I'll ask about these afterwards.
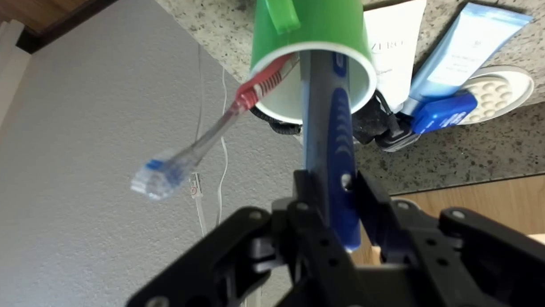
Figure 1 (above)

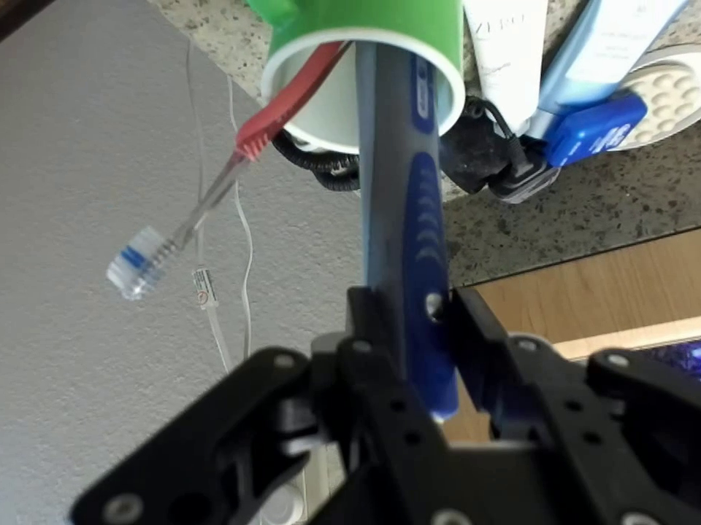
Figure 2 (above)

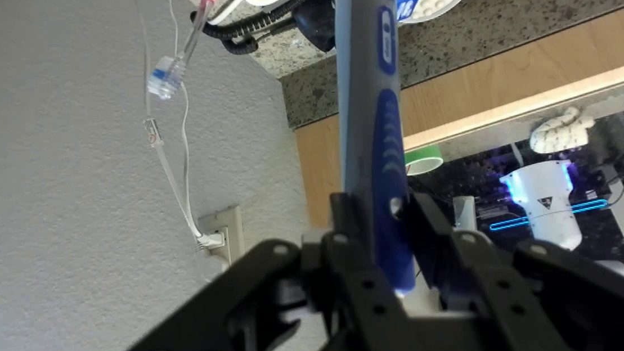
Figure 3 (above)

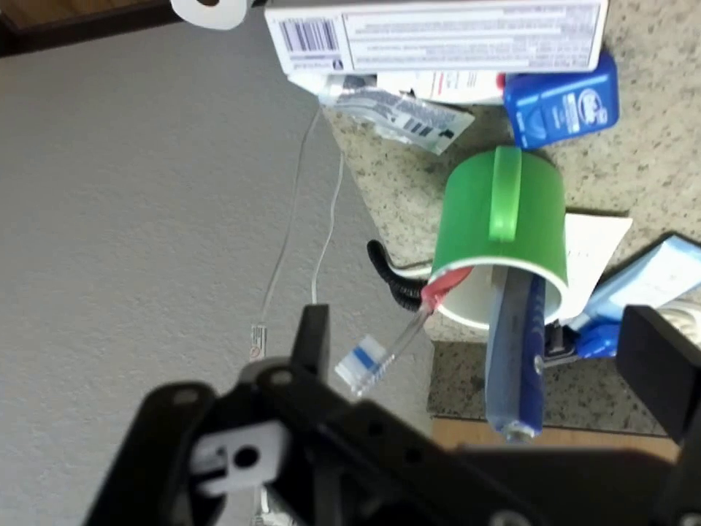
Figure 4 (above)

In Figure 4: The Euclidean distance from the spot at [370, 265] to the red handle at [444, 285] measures 373 mm.
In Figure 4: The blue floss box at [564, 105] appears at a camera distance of 254 mm.
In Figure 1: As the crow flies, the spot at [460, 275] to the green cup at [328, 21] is 133 mm.
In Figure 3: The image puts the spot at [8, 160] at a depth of 794 mm.
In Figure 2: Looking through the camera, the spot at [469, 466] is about 87 mm away.
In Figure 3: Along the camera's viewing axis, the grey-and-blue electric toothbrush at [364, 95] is 164 mm out.
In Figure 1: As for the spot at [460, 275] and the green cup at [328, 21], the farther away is the green cup at [328, 21].
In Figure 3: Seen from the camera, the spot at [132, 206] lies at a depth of 624 mm.
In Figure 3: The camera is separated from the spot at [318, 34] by 425 mm.
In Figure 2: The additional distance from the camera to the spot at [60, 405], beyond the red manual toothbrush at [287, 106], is 459 mm.
